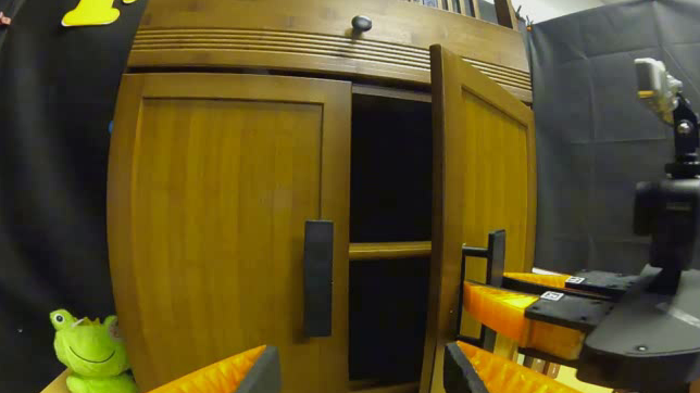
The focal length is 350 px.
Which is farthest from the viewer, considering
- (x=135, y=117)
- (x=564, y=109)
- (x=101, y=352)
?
(x=564, y=109)

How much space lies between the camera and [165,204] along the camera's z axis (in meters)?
0.35

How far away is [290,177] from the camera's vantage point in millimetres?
386

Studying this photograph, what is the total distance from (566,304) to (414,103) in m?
0.36

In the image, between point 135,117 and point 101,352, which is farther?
point 101,352

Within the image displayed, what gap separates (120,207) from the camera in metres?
0.33

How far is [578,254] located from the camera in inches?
37.97

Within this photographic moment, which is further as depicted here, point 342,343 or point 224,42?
point 342,343

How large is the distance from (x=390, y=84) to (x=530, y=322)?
1.159ft

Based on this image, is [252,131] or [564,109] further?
[564,109]

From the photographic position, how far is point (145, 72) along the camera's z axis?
1.126ft

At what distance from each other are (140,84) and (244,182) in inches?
7.30

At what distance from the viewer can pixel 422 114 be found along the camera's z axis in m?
0.50

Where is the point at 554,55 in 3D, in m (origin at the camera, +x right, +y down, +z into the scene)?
(0.762, -0.592, 1.033)

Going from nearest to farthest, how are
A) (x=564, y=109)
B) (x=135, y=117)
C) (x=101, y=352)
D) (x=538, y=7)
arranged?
(x=135, y=117) < (x=101, y=352) < (x=564, y=109) < (x=538, y=7)

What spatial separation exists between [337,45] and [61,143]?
2.406 feet

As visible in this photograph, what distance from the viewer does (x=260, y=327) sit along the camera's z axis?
38.0 cm

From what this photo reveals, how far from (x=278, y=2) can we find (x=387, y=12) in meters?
0.15

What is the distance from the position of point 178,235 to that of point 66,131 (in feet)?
2.02

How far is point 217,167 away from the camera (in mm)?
365

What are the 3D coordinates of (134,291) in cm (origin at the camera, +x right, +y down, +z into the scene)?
(-25.0, 12.6, 33.4)

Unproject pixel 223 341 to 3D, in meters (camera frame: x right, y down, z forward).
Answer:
(-0.154, 0.200, 0.369)

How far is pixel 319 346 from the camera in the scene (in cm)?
39.6
